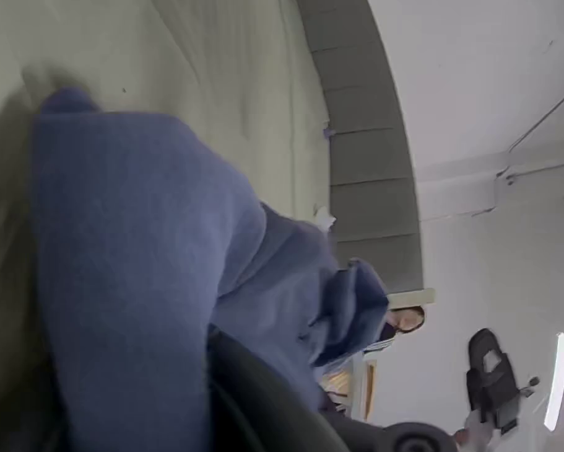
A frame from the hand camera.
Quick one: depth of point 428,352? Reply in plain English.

Looks like 397.4 cm.

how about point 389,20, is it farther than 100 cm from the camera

yes

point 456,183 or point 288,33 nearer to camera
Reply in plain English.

Point 288,33 is closer.

